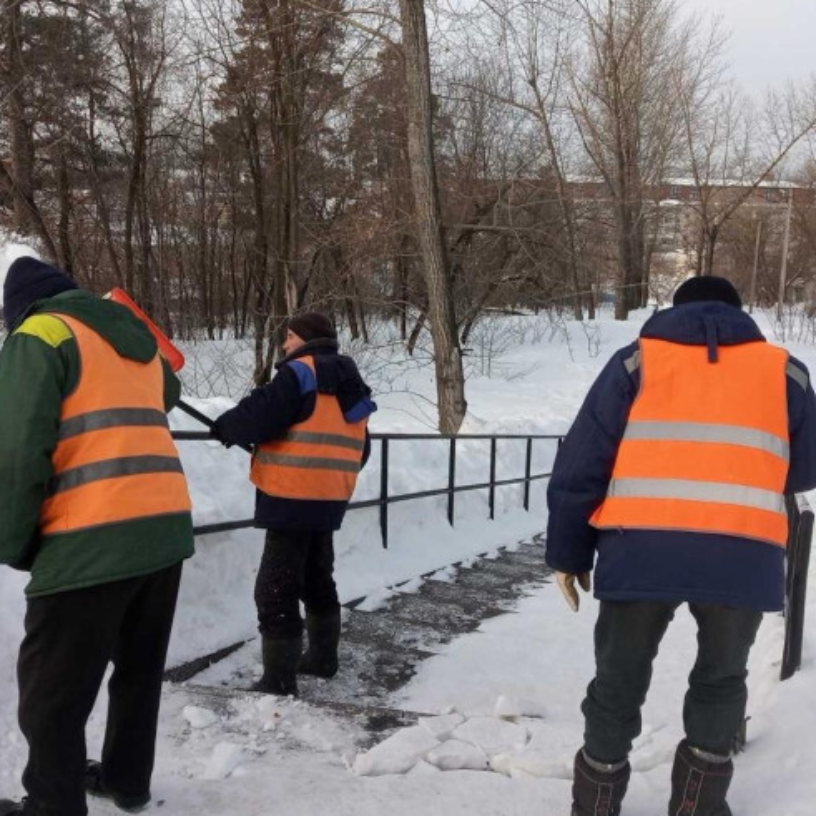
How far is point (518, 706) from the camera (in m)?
3.42
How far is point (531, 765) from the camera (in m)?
2.85
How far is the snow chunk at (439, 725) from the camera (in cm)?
317.0
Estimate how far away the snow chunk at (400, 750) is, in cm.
288.9
